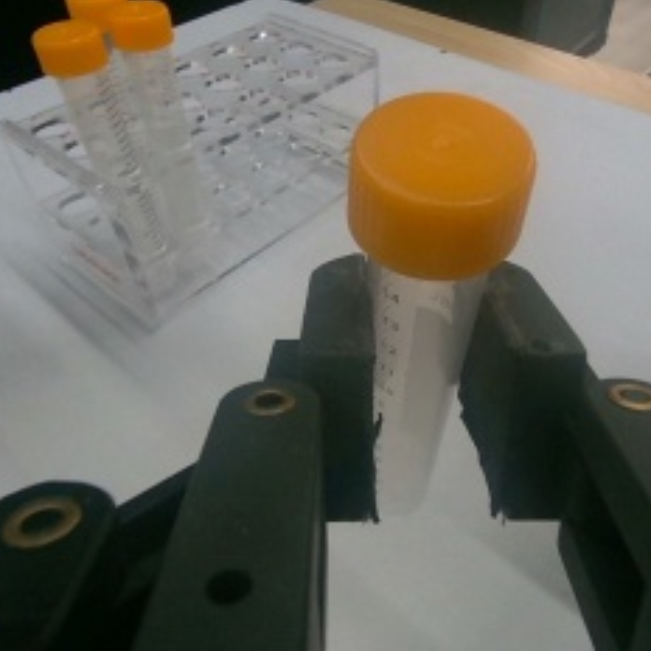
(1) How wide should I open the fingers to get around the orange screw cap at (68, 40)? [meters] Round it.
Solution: 0.02 meters
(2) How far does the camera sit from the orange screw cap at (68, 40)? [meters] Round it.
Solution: 0.19 meters
